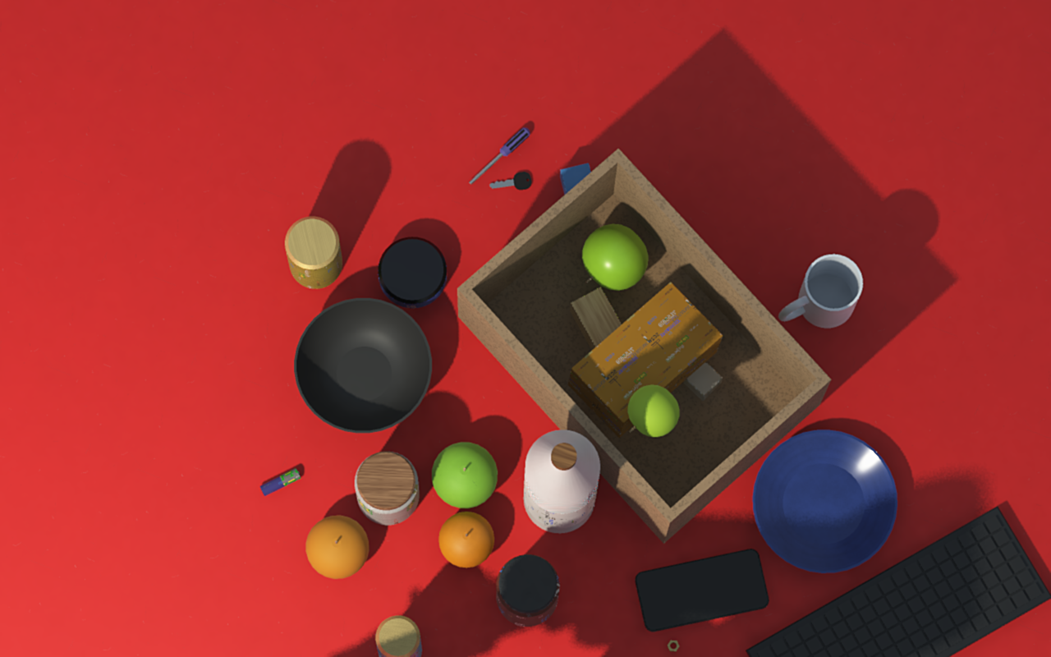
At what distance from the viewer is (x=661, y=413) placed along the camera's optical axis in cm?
484.5

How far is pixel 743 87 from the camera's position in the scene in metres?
5.109

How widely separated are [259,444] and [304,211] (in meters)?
0.299

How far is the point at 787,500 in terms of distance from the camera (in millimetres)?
5002

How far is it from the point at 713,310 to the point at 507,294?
0.841ft

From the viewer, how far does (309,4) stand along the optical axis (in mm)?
5125

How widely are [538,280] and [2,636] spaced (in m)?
0.791

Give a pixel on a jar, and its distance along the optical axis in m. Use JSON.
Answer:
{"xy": [387, 488], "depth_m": 4.886}

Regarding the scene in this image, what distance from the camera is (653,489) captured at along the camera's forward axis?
5004mm

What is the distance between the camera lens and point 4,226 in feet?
16.618

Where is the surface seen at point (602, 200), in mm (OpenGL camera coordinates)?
(95, 159, -5056)

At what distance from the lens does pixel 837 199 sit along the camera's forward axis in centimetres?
508.2

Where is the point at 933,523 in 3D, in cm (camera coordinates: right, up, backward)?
(50.2, -24.0, -500.2)

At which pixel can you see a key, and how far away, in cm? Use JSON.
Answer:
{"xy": [516, 181], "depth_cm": 507.9}

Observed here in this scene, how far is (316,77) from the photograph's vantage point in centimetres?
510.7

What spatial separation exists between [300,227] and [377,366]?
0.212m
